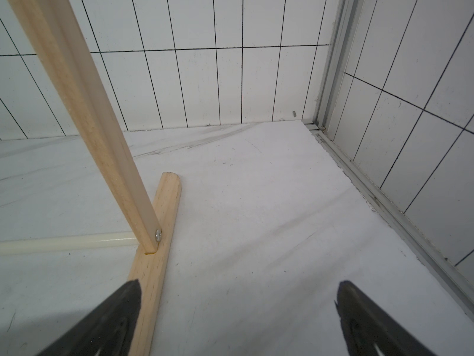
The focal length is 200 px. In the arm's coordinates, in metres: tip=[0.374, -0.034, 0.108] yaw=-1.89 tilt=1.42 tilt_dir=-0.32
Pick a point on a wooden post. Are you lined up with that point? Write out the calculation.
Wooden post: pixel (47, 19)
Spot straight below the gripper: (239, 355)
Gap right in the image ≈ -0.088 m
Gap up in the image ≈ 0.063 m
Image right, in the arm's axes = (cos(yaw), sin(yaw)) = (cos(-1.89), sin(-1.89)) = (-0.314, -0.949)
Image up, in the arm's axes = (-sin(yaw), cos(yaw)) = (0.949, -0.314)
Move = gap right × image right + gap up × image up = -0.088 × (-0.314, -0.949) + 0.063 × (0.949, -0.314) = (0.087, 0.064) m
Goal = tip + move = (0.374, -0.034) + (0.087, 0.064) = (0.461, 0.030) m
Distance to move = √(0.087² + 0.064²) = 0.108 m
Lined up (within 0.02 m)? 0.108 ≥ 0.02, so no
